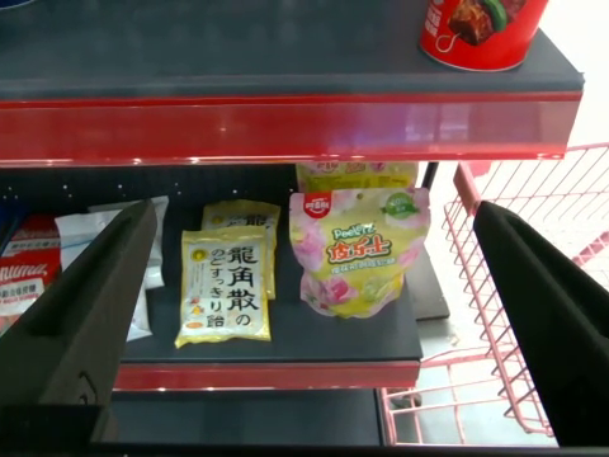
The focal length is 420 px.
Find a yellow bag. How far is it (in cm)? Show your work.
Location: (225, 306)
Edges: (182, 288), (264, 284)
Size in pixels = sqrt((264 - 182)^2 + (288 - 284)^2) = 82 px
True size ≈ 12.6 cm
Distance = focal length * true size / size in pixels = 420 * 12.6 / 82 = 64.5 cm
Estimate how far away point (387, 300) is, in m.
0.656
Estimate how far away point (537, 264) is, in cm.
9.6
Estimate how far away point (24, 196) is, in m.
0.723
